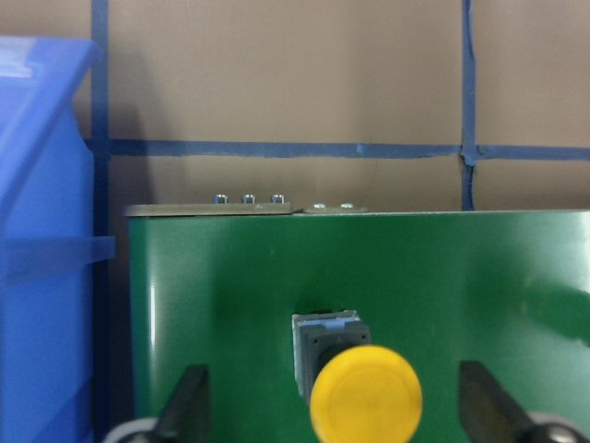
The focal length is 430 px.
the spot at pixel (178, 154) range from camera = 27cm
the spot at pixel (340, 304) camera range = 21cm
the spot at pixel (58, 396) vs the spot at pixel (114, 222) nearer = The spot at pixel (58, 396)
